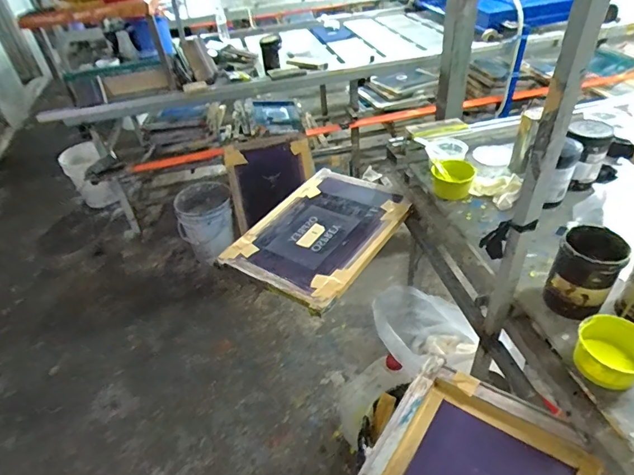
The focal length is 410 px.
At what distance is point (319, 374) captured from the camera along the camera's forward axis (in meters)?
1.800

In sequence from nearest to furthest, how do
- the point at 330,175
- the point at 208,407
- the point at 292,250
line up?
the point at 292,250 < the point at 330,175 < the point at 208,407

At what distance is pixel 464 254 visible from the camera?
3.566ft

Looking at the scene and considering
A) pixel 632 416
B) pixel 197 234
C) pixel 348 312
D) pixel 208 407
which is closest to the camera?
pixel 632 416

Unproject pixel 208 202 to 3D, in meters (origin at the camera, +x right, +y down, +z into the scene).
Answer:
(-0.642, -0.207, 2.452)

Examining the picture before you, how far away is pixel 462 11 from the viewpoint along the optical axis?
71.02 inches

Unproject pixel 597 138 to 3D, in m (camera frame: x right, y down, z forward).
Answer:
(0.714, -0.251, 1.051)

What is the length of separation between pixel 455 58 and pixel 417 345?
1.306 m

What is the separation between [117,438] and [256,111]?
6.642 ft

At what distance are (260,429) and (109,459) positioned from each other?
23.65 inches

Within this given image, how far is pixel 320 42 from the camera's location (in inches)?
97.53

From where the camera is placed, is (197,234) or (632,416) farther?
(197,234)

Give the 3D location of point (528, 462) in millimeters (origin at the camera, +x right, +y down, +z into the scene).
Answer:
(390, 416, 762)

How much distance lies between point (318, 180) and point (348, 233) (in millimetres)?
346

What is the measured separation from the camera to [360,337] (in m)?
1.917

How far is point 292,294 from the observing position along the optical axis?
1.112m

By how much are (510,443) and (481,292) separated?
0.342 metres

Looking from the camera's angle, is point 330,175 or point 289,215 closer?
point 289,215

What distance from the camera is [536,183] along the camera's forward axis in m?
0.675

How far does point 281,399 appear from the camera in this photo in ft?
5.657

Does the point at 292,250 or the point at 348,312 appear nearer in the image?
the point at 292,250

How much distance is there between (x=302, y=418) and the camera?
163.0 cm

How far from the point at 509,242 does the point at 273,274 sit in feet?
2.163
